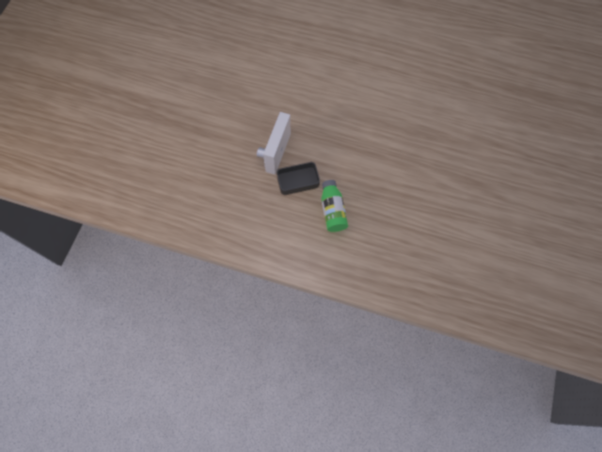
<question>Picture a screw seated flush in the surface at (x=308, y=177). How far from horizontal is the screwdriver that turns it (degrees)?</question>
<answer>90 degrees</answer>
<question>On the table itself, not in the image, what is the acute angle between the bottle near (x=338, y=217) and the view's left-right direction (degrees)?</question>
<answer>81 degrees</answer>
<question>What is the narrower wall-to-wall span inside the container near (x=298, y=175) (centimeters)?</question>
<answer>5 cm</answer>
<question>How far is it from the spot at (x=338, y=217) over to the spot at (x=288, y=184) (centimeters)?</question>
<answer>15 cm</answer>
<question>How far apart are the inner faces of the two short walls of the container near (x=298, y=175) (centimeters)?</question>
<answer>8 cm</answer>
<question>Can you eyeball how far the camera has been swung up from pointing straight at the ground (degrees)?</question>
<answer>21 degrees</answer>
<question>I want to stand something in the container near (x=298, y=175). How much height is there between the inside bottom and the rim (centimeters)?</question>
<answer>2 cm</answer>
